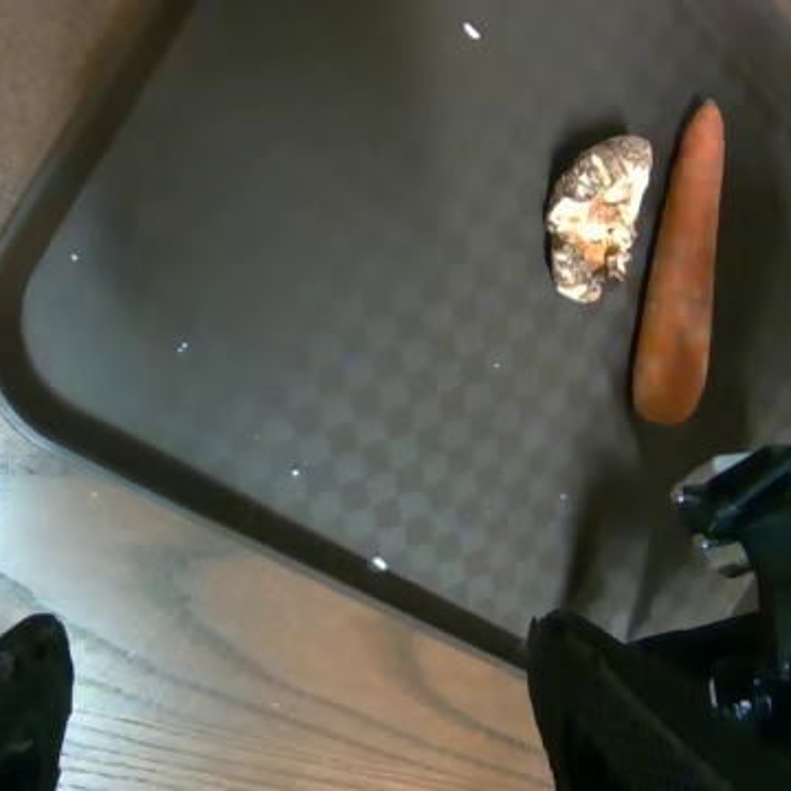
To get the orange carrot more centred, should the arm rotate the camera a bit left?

no

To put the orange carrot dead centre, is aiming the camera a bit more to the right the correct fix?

yes

